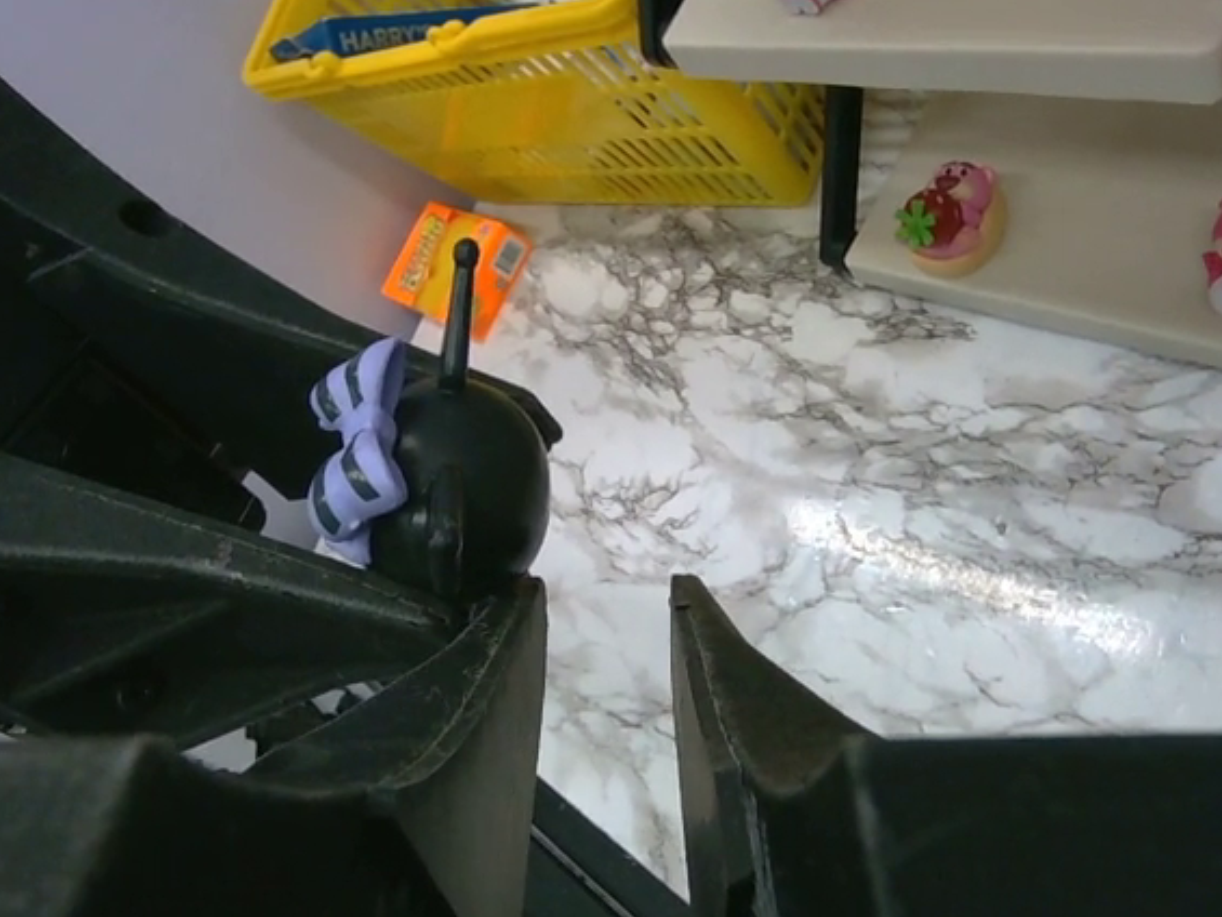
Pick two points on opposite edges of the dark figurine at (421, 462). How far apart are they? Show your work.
Physical size: about 4.0 cm
Edges: (380, 341), (468, 599)
Apparent size = sqrt((468 - 380)^2 + (599 - 341)^2) = 273 px
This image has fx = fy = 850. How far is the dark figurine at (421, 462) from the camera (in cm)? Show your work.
Depth = focal length * physical size / apparent size = 850 * 4.0 / 273 = 12.5 cm
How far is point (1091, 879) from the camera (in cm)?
3.1
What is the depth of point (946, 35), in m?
0.29
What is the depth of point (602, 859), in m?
0.55
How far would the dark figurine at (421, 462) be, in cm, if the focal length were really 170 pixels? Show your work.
Depth = focal length * physical size / apparent size = 170 * 4.0 / 273 = 2.5 cm
